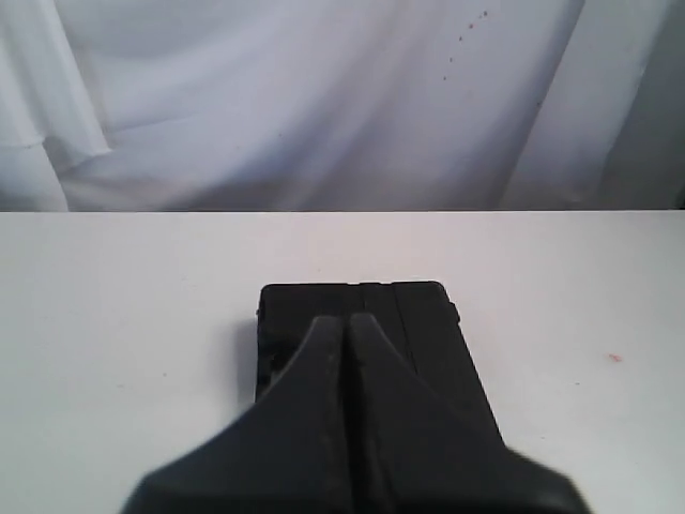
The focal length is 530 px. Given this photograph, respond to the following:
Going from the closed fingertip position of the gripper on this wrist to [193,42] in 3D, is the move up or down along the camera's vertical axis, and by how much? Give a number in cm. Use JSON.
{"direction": "up", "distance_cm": 31.5}

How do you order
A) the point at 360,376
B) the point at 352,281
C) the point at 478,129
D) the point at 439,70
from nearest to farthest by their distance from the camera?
the point at 360,376, the point at 352,281, the point at 439,70, the point at 478,129

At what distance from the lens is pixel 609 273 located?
28.17 inches

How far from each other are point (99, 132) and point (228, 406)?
1.766 ft

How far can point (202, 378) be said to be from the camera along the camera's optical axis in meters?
0.554

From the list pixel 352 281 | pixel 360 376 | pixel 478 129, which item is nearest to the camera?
pixel 360 376

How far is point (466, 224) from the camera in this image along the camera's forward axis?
78.6 cm

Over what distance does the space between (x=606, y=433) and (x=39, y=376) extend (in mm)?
576

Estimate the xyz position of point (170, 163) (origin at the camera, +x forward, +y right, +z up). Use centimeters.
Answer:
(89.9, -28.9, 11.9)

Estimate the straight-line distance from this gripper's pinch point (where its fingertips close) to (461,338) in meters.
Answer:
0.441

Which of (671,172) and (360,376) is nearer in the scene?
(360,376)

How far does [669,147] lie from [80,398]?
1.021 metres

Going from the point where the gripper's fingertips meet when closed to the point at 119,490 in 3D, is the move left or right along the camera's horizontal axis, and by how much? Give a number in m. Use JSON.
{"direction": "left", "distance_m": 0.193}

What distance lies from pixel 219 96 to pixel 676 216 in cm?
73.8

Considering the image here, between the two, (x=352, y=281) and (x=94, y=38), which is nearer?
(x=352, y=281)

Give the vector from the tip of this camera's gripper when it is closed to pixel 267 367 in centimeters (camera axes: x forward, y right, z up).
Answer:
(40.0, -7.4, -10.1)

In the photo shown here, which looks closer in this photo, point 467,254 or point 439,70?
point 467,254

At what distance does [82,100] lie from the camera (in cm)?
81.1

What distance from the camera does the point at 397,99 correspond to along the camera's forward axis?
2.925 feet

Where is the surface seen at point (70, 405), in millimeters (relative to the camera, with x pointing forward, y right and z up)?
(523, -266, -169)

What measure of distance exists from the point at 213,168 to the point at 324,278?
1.130 feet

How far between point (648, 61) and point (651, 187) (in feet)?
0.877

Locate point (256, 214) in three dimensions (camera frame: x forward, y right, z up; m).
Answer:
(0.781, -0.125, 0.028)

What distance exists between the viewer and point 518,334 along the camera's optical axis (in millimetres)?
622

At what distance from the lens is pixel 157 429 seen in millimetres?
507

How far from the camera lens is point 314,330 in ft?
0.354

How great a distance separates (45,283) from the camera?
652mm
